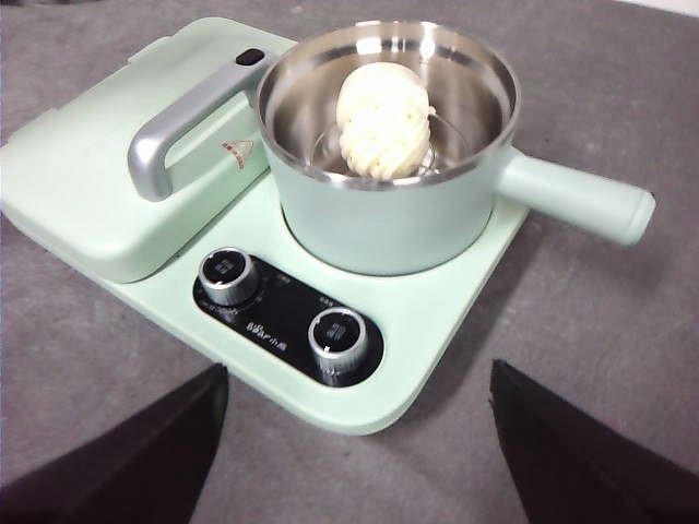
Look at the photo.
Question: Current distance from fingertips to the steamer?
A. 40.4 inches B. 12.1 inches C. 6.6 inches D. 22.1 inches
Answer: C.

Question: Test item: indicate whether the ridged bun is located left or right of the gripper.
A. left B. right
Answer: B.

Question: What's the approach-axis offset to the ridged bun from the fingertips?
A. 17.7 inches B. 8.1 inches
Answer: B.

